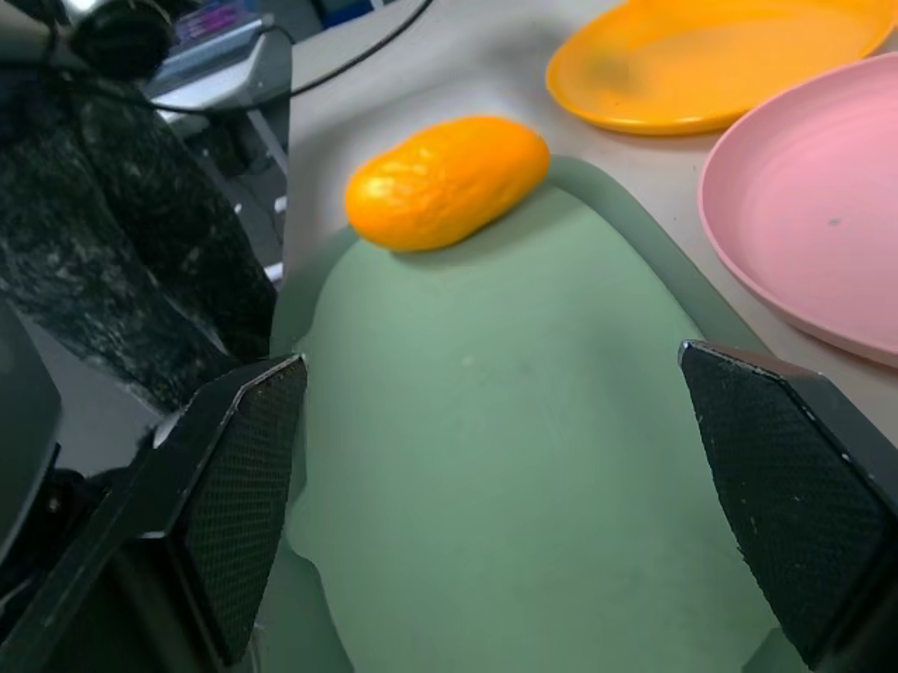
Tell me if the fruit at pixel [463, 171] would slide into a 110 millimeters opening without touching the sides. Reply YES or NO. YES
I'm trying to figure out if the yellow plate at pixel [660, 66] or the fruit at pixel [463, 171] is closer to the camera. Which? The fruit
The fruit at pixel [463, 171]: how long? Around 10.3 centimeters
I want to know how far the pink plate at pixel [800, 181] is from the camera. Around 24.7 centimeters
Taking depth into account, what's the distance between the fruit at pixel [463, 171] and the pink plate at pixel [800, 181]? Around 15.3 centimeters
